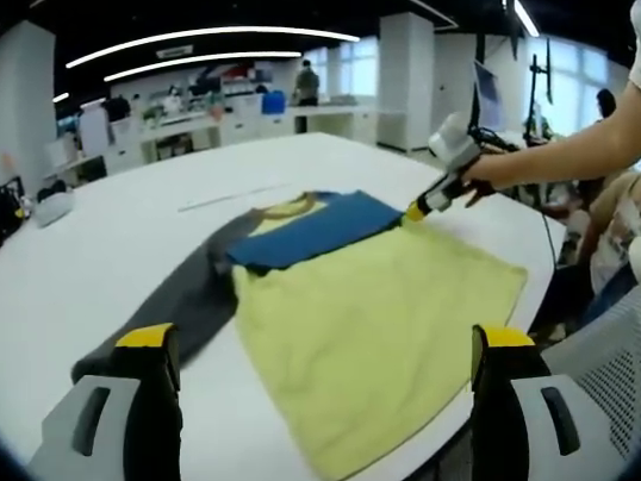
How much distance lies between the shirt located at <349, 299> and the surface at <306, 156>, point to point?
A. 25.7 inches
B. 11.7 inches
=> A
From where this photo was taken, how far away is the surface at <478, 398>?
A. 4.8 inches
B. 1.3 inches
C. 0.7 inches
D. 2.5 inches
=> D
Give the depth of the shirt located at <349, 299> relative to the camera.
A. 20.9 inches
B. 11.3 inches
C. 71.1 inches
D. 38.6 inches
=> B
distance from the surface at <256, 185> to the surface at <478, 398>?
A. 12.3 inches
B. 24.1 inches
C. 6.3 inches
=> B
What depth does the camera see the surface at <218, 276> at?
A. 12.4 inches
B. 7.3 inches
C. 21.0 inches
D. 4.3 inches
=> A
Camera-to-surface at <400, 31> range?
A. 32.1 inches
B. 120.3 inches
C. 62.2 inches
D. 232.9 inches
=> B
